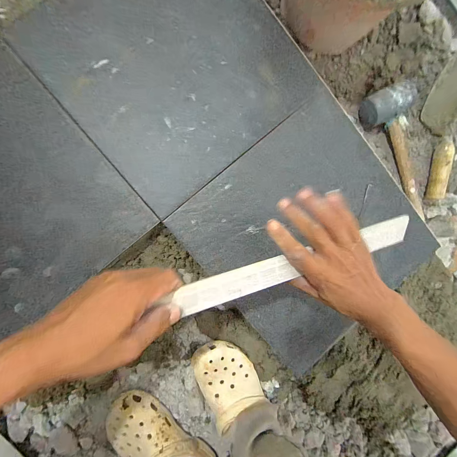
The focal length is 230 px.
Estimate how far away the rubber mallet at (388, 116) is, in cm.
49.5
